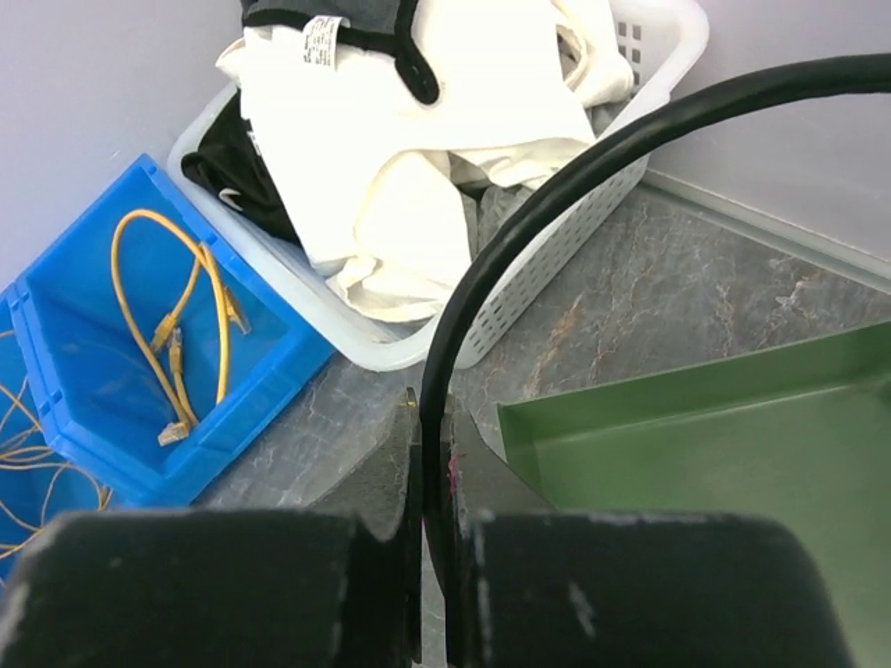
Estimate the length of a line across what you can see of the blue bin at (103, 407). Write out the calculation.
True size ≈ 16.0 cm
Edges: (50, 444), (238, 256)
Apparent size = √((238 − 50)² + (444 − 256)²) = 266 px
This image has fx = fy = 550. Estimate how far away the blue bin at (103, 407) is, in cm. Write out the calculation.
Distance = focal length × true size / apparent size = 550 × 16.0 / 266 = 33.1 cm
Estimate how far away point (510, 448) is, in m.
0.27
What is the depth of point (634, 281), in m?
0.34
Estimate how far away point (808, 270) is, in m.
0.30
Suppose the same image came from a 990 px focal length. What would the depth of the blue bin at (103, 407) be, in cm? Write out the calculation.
Distance = focal length × true size / apparent size = 990 × 16.0 / 266 = 59.5 cm
